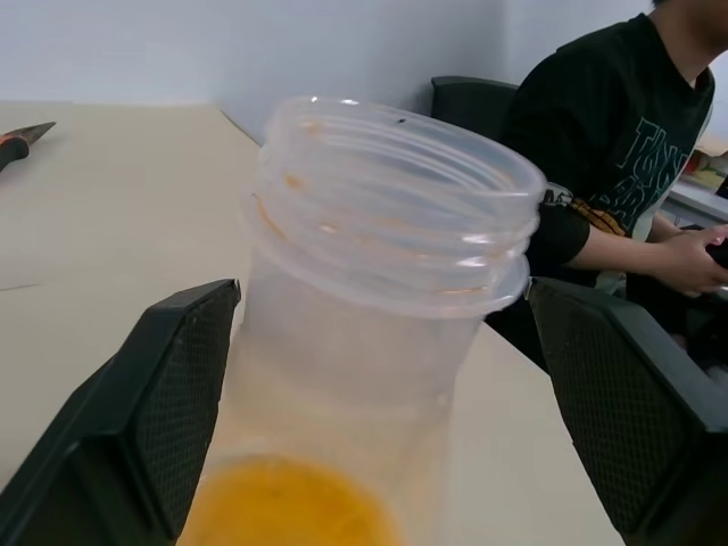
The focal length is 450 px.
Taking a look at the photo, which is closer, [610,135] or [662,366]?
[662,366]

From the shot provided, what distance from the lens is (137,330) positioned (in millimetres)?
70

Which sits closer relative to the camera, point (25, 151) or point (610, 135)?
point (25, 151)

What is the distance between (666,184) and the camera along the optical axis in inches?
30.94

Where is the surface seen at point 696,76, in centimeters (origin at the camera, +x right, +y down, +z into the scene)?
(59.7, -33.8, 78.7)

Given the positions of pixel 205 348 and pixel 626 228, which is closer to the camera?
pixel 205 348

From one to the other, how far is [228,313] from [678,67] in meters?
0.951

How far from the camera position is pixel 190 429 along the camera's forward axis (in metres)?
0.071

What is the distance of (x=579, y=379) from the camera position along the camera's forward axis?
0.079 meters

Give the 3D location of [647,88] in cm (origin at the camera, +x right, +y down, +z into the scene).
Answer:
(48.0, -29.9, 73.8)

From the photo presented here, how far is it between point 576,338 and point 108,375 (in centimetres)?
7.6

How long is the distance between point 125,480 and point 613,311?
2.99 inches

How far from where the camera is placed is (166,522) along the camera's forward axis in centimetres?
6.5

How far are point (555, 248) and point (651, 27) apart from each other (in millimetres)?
416

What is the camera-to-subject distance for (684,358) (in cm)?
6.3

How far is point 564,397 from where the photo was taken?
0.277ft

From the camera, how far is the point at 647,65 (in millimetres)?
741
